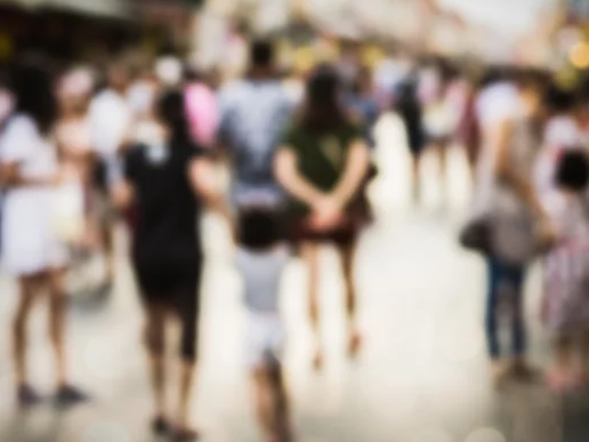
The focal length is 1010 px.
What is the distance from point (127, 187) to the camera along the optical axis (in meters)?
5.19

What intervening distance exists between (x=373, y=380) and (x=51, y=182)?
2.27 meters

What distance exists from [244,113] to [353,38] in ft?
163

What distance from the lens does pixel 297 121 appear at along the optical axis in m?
6.43

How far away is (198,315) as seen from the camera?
5116mm

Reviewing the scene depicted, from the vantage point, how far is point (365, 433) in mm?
5241

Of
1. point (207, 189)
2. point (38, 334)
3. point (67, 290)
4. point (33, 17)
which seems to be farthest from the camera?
point (33, 17)

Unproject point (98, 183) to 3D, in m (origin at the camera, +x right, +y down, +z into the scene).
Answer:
(-1.80, -0.35, 9.24)

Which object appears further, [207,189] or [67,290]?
[67,290]

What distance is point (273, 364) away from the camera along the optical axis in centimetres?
479

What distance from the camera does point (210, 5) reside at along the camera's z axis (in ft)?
123

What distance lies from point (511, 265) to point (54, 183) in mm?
2753

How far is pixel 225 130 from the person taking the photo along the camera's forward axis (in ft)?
22.8

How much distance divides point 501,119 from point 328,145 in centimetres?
115

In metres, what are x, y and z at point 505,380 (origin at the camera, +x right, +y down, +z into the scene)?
(1.28, 0.97, 6.16)

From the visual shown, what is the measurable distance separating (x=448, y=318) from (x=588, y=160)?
2240 millimetres

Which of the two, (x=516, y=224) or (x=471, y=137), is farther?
(x=471, y=137)

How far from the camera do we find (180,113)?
5.03 metres

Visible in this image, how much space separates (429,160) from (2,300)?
13998 millimetres

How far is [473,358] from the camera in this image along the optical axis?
6722 millimetres

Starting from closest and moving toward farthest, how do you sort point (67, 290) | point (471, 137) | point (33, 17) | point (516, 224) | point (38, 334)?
point (516, 224)
point (38, 334)
point (67, 290)
point (471, 137)
point (33, 17)

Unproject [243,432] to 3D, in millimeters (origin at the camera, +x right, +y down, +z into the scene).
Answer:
(-267, 1111, 5314)
